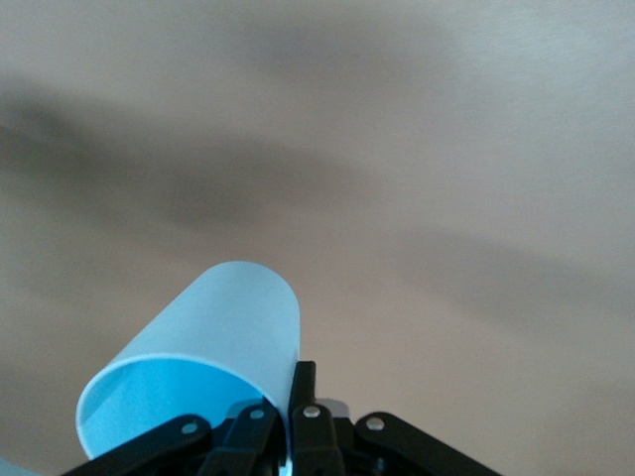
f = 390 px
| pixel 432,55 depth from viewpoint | 10.1 inches |
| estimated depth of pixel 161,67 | 11.9 inches |
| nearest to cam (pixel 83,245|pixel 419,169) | pixel 419,169 |
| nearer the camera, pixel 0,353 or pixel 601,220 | pixel 601,220 |
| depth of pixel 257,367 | 5.0 inches |
